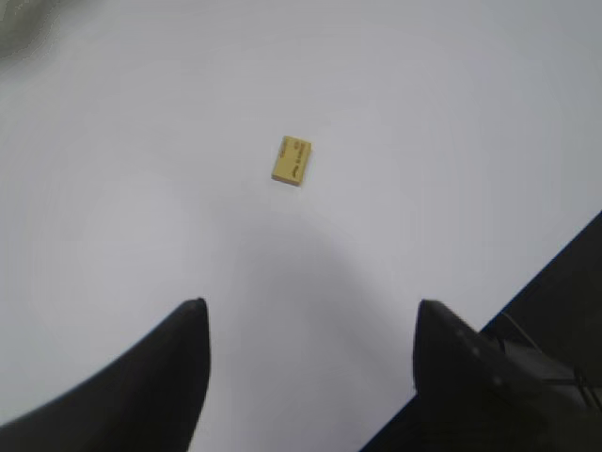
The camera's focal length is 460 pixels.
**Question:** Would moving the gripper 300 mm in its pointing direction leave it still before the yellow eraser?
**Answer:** Nope.

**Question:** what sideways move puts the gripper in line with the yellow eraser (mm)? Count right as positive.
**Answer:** -9

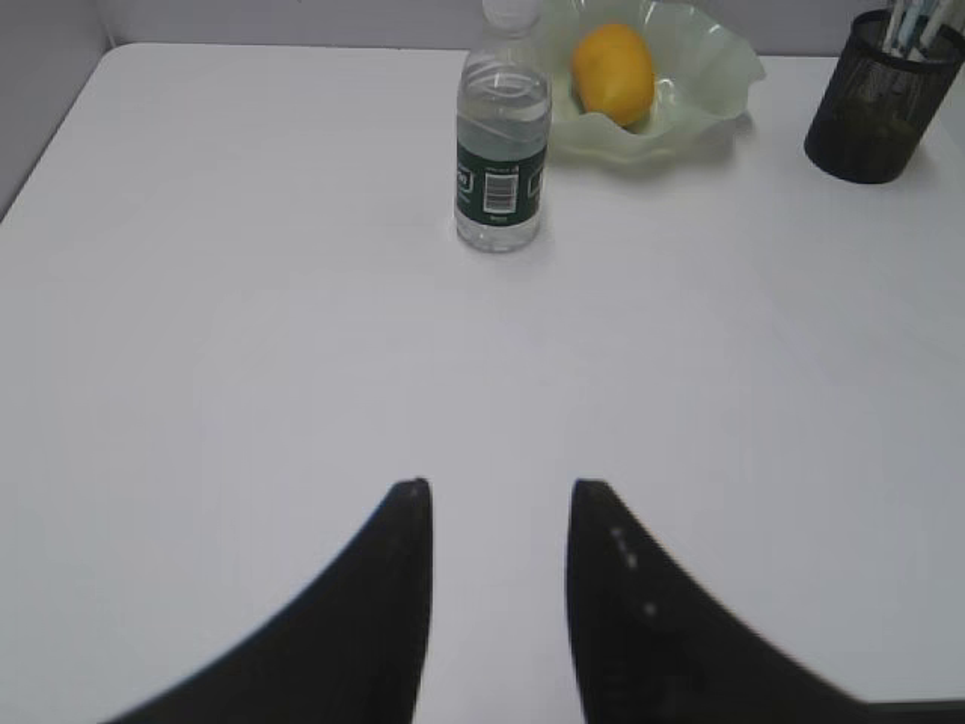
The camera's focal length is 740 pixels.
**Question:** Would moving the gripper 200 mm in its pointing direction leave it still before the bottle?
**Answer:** Yep.

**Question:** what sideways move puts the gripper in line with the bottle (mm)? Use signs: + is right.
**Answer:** +8

